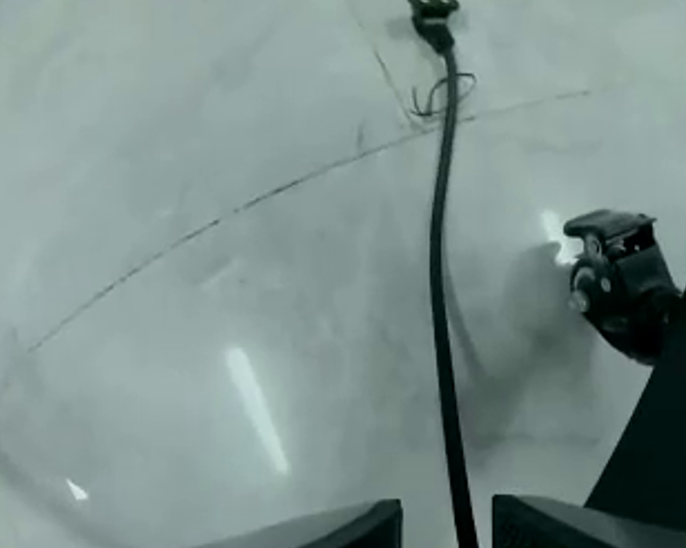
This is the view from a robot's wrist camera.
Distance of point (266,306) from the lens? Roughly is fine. about 16cm
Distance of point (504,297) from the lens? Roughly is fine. about 15cm
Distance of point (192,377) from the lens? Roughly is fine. about 16cm
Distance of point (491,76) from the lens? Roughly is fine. about 18cm
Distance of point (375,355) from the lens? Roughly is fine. about 15cm
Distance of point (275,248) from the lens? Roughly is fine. about 17cm
